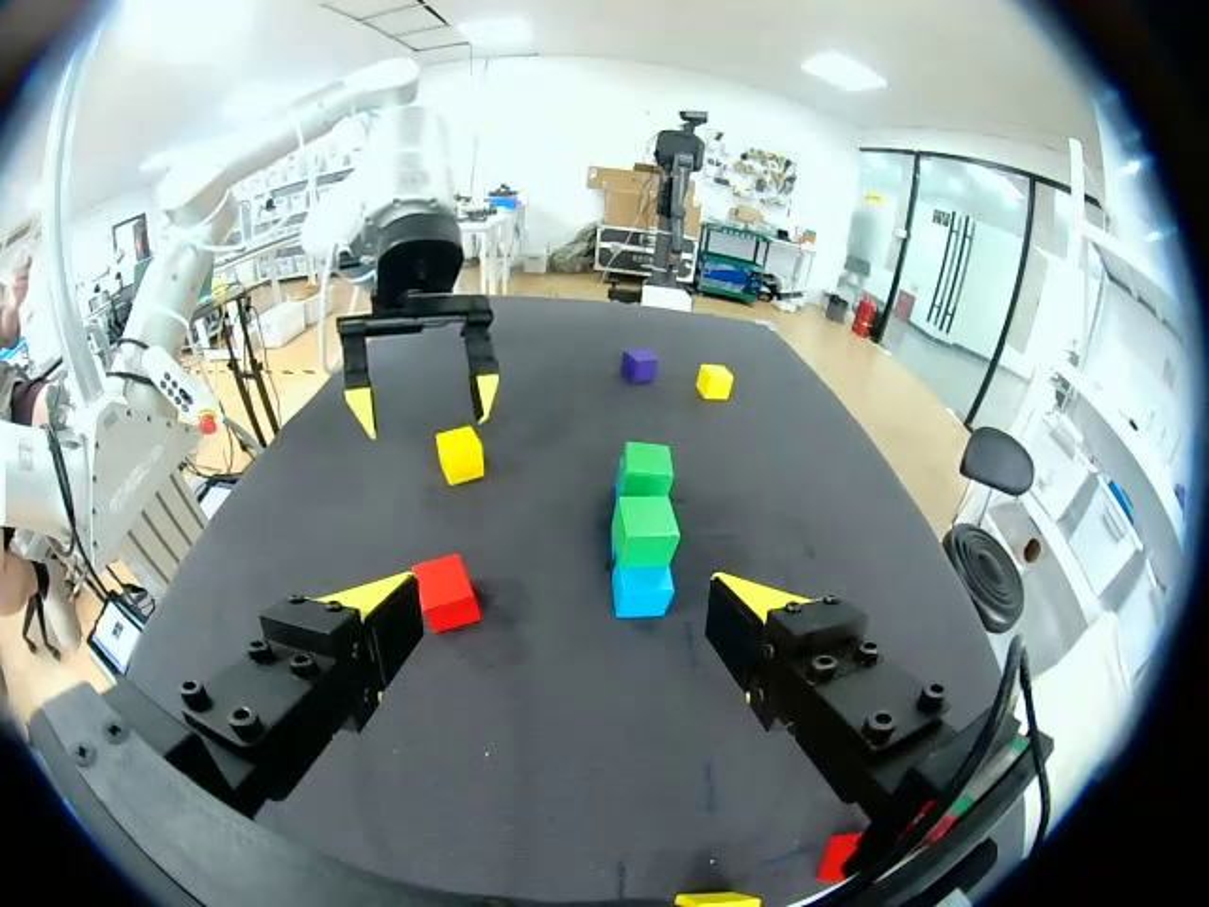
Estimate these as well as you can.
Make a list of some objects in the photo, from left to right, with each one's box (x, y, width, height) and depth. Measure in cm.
black tripod: [221, 291, 59, 155]; 108.6 cm
red cube: [412, 554, 70, 79]; 19.2 cm
yellow cube: [436, 425, 49, 61]; 29.1 cm
cardboard box: [587, 164, 114, 72]; 328.0 cm
green cube: [612, 497, 68, 72]; 20.2 cm
blue cube: [612, 567, 62, 51]; 20.8 cm
green cube: [618, 442, 56, 55]; 24.3 cm
purple cube: [622, 348, 35, 36]; 44.0 cm
yellow cube: [697, 365, 36, 36]; 42.9 cm
red fire extinguisher: [852, 295, 25, 43]; 337.3 cm

